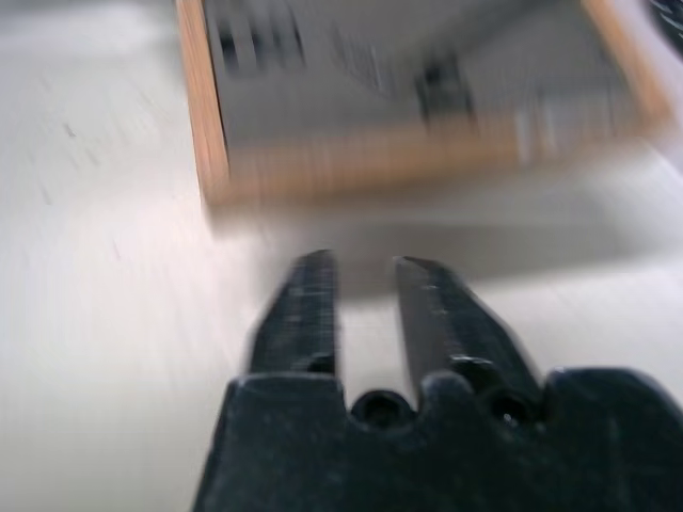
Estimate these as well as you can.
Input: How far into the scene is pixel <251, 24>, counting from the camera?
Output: 12.9 cm
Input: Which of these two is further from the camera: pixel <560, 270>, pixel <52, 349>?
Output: pixel <560, 270>
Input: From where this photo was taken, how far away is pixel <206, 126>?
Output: 11.6 cm
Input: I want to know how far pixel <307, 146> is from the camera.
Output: 11.2 cm
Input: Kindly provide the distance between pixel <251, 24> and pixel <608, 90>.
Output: 11.1 cm
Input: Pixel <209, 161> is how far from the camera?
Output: 11.1 cm
